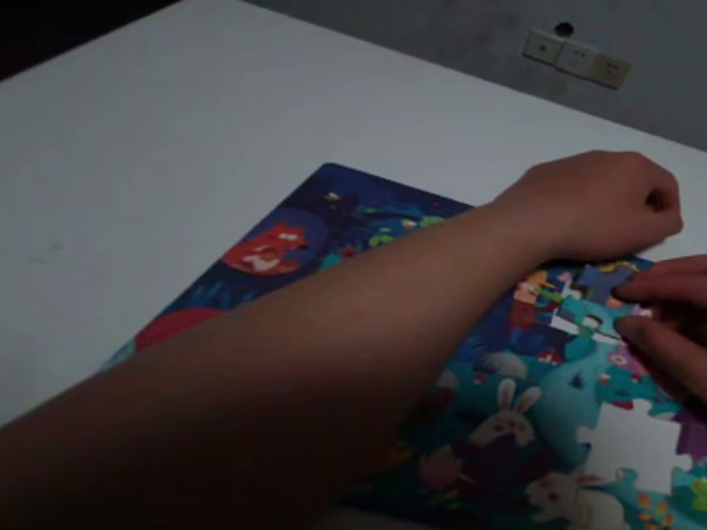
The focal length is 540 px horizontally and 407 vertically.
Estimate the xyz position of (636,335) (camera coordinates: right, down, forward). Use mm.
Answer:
(149, 51, 265)

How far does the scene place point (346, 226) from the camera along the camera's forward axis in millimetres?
339

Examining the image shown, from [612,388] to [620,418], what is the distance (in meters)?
0.02

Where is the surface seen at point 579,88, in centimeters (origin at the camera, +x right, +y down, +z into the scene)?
(51.4, -56.4, 121.2)

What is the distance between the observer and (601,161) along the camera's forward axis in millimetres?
296

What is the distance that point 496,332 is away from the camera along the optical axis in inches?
11.33

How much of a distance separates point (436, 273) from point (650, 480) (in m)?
0.17

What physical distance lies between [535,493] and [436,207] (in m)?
0.23

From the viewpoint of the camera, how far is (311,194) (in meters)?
0.36

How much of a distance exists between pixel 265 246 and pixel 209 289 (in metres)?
0.04

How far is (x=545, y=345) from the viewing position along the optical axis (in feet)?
0.92

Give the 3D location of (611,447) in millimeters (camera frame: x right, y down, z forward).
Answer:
(122, 121, 241)

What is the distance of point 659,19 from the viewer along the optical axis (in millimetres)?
1033

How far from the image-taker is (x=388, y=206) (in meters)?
0.35

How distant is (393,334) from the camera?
0.22 m

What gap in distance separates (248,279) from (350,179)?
10.9cm

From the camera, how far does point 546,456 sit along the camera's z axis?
24.2 cm
